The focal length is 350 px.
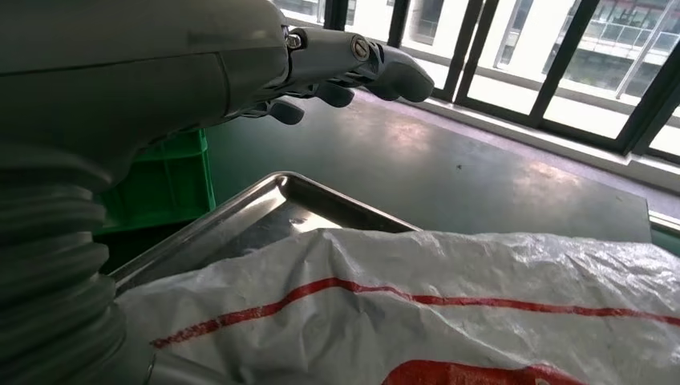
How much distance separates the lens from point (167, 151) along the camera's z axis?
331 millimetres
